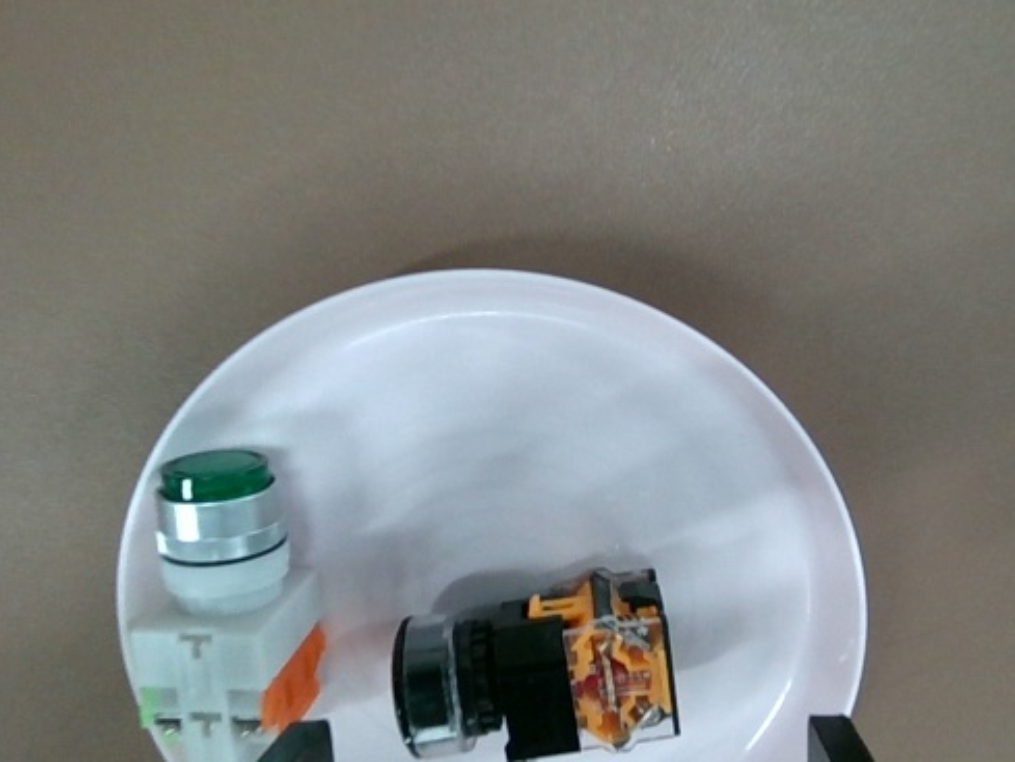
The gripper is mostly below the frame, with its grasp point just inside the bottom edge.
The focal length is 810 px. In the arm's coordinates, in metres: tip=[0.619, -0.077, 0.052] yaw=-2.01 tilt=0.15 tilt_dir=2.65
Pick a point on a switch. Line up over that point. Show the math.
Switch: at (536, 686)
Spot straight below the gripper: (578, 653)
Gap right in the image ≈ -0.011 m
Gap up in the image ≈ -0.007 m
Image right, in the arm's axes = (cos(yaw), sin(yaw)) = (cos(-2.01), sin(-2.01)) = (-0.425, -0.905)
Image up, in the arm's axes = (-sin(yaw), cos(yaw)) = (0.905, -0.425)
Move = gap right × image right + gap up × image up = -0.011 × (-0.425, -0.905) + (-0.007) × (0.905, -0.425) = (-0.002, 0.013) m
Goal = tip + move = (0.619, -0.077) + (-0.002, 0.013) = (0.617, -0.064) m
Distance to move = √((-0.002)² + 0.013²) = 0.013 m
Lined up already (within 0.02 m)? 0.013 < 0.02, so yes
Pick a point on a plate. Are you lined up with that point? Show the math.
Plate: at (492, 416)
Spot straight below the gripper: (578, 653)
Gap right in the image ≈ -0.022 m
Gap up in the image ≈ 0.053 m
Image right, in the arm's axes = (cos(yaw), sin(yaw)) = (cos(-2.01), sin(-2.01)) = (-0.425, -0.905)
Image up, in the arm's axes = (-sin(yaw), cos(yaw)) = (0.905, -0.425)
Move = gap right × image right + gap up × image up = -0.022 × (-0.425, -0.905) + 0.053 × (0.905, -0.425) = (0.057, -0.003) m
Goal = tip + move = (0.619, -0.077) + (0.057, -0.003) = (0.676, -0.080) m
Distance to move = √(0.057² + (-0.003)²) = 0.057 m
Lined up (within 0.02 m)? 0.057 ≥ 0.02, so no
